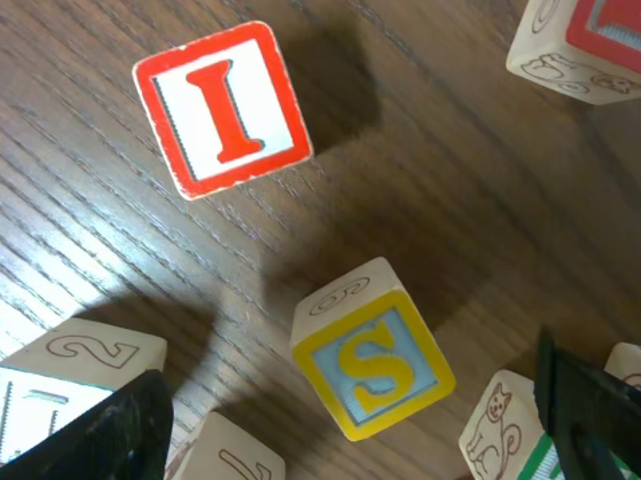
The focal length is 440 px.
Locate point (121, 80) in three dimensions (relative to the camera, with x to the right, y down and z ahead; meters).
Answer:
(-0.053, -0.042, 0.117)

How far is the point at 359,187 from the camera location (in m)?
0.12

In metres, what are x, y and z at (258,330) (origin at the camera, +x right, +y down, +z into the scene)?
(-0.018, 0.027, 0.131)

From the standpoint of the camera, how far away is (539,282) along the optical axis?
0.418 feet

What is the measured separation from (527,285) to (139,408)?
108mm

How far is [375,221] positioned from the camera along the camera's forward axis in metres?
0.12

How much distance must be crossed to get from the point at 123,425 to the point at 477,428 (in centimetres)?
10.3

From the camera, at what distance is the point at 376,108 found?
118 millimetres

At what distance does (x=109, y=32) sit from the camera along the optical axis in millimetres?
115

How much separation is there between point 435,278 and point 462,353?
2.6 centimetres

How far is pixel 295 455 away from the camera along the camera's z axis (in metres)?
0.14

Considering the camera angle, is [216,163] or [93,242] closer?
[216,163]

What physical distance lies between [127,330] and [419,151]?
0.325 ft

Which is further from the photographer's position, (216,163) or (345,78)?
(345,78)

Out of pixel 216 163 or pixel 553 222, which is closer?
pixel 216 163

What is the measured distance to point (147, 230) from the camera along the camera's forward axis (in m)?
0.12

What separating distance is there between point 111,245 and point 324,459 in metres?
0.09

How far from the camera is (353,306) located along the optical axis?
100 millimetres

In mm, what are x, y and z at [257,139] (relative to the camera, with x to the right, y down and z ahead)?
(-13, -21, 91)

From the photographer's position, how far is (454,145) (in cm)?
12.0

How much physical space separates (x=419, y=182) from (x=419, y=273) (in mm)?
27
